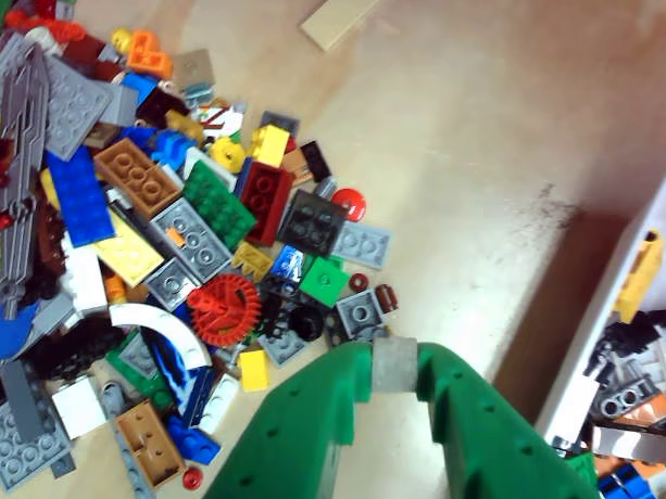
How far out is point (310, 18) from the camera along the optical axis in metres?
0.205

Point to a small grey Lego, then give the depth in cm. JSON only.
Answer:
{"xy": [392, 363], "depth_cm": 11.8}

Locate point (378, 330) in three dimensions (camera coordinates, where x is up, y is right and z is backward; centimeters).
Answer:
(-3.9, 2.2, -18.0)

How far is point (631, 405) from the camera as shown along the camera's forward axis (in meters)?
0.164

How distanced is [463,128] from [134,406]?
0.214 meters

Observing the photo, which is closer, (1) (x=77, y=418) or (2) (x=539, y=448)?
(2) (x=539, y=448)

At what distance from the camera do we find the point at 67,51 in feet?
0.624

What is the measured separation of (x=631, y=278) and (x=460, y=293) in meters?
0.072

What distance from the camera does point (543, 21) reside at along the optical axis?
0.204m

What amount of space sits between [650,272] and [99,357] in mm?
252

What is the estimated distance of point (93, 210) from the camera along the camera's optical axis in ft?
0.526

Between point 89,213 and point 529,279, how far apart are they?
0.672ft

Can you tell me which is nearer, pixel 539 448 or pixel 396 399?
pixel 539 448

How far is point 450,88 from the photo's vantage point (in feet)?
0.661

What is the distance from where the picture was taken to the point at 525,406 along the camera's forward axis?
0.182m

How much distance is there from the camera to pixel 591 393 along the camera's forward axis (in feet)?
0.515

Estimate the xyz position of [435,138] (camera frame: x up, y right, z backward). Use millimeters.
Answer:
(58, 53, -199)
